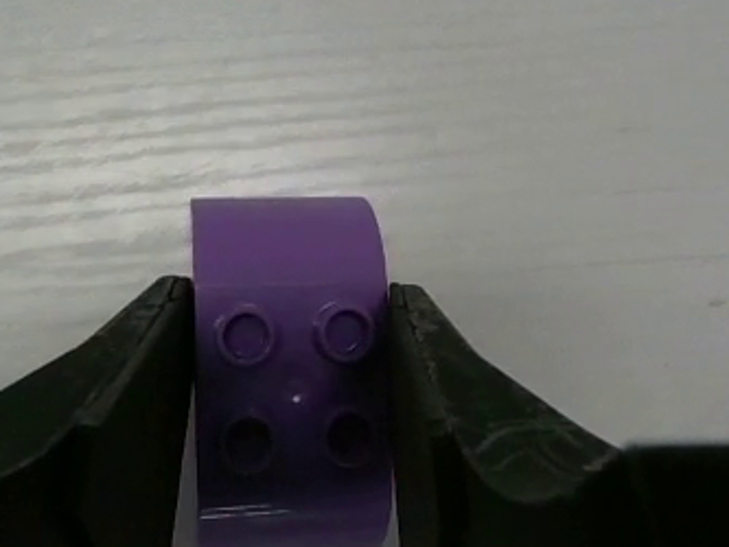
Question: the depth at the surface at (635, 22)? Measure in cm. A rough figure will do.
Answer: roughly 17 cm

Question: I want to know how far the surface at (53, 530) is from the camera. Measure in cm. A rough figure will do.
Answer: roughly 7 cm

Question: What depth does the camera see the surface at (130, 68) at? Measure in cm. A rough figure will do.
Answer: roughly 15 cm

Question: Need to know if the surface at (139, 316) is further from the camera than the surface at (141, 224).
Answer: no

